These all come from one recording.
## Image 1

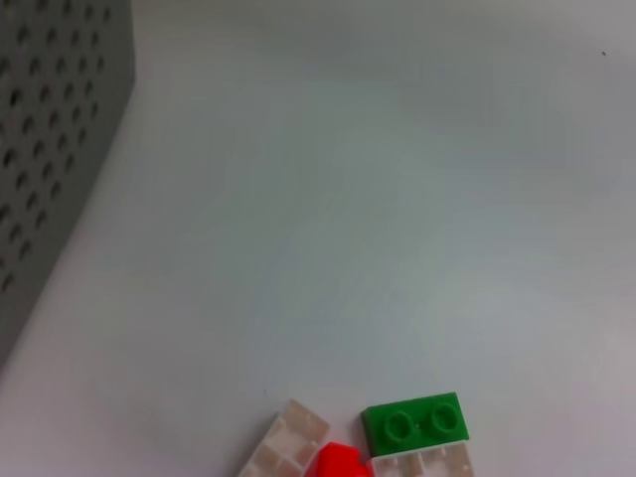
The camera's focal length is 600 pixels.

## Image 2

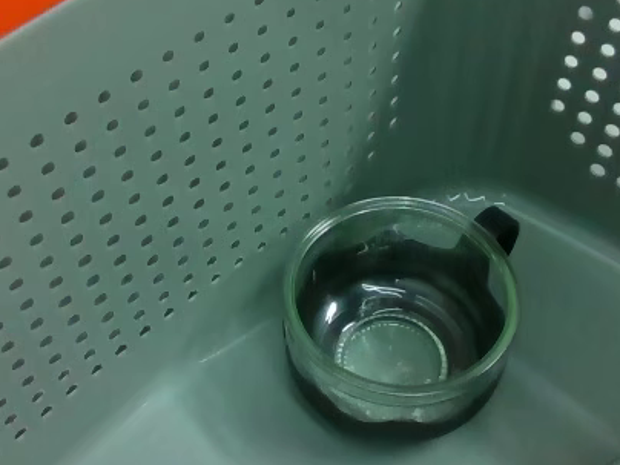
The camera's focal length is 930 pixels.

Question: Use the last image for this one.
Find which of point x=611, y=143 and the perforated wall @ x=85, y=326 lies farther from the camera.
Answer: point x=611, y=143

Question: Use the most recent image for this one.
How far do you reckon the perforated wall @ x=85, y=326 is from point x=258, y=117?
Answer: 8.1cm

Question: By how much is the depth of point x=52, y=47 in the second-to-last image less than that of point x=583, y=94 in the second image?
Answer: 16.6cm

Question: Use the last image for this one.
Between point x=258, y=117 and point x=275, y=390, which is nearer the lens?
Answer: point x=258, y=117

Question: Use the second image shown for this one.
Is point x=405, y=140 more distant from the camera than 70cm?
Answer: no

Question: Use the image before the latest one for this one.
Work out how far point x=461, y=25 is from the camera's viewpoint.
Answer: 28.5cm

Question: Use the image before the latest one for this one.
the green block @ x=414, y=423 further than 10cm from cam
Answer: yes

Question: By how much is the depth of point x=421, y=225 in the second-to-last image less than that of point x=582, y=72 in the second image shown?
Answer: 7.6cm

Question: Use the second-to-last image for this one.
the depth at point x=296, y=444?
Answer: 18.1cm

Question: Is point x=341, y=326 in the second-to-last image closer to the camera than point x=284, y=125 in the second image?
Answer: yes

